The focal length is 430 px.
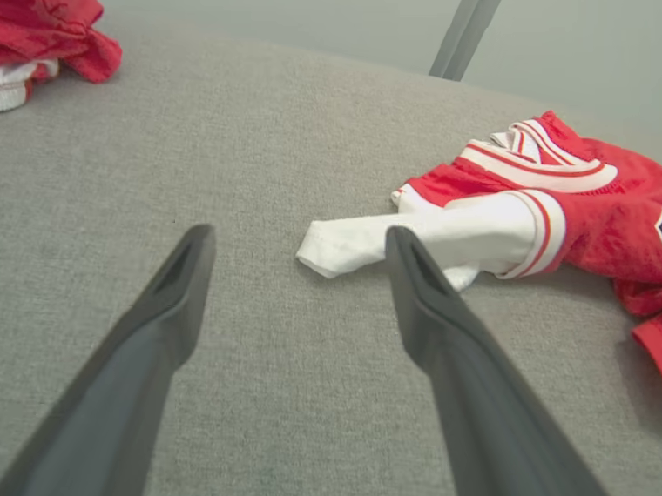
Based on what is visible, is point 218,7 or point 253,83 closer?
point 253,83

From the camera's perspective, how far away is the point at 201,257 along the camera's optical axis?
0.09 metres

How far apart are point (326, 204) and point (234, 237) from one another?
6.3cm

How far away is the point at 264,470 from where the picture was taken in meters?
0.17

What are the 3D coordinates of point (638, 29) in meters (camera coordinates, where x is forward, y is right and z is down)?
(0.789, 0.560, -0.400)

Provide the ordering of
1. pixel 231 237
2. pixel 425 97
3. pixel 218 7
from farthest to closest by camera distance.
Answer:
pixel 218 7 → pixel 425 97 → pixel 231 237

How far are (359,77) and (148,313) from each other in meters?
0.38

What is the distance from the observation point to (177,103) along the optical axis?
0.939 feet

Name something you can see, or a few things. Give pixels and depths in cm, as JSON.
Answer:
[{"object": "white sleeve", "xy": [475, 233], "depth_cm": 21.8}]

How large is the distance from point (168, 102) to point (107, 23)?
0.491ft

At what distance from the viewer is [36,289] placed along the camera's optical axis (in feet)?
0.57

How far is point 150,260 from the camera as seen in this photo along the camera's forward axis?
19.9 cm

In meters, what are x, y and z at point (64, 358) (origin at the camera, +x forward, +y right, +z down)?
(0.163, -0.106, 0.044)

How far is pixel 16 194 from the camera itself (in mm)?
200

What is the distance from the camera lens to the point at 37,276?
0.18 m

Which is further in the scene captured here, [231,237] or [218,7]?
[218,7]

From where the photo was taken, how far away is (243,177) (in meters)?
0.25

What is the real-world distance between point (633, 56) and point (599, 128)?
50.0 cm
